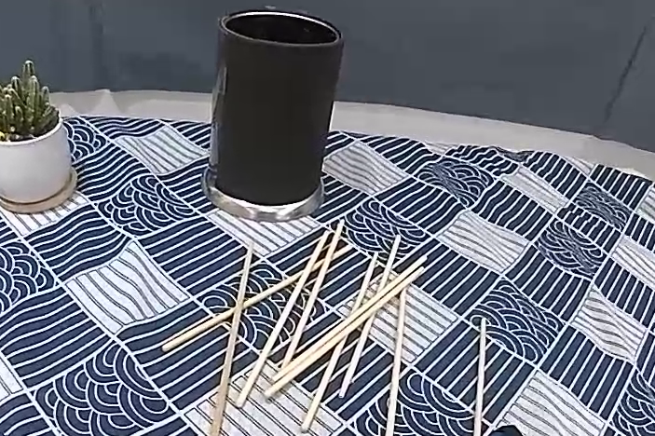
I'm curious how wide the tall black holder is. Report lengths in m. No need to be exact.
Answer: I'd estimate 0.10 meters.
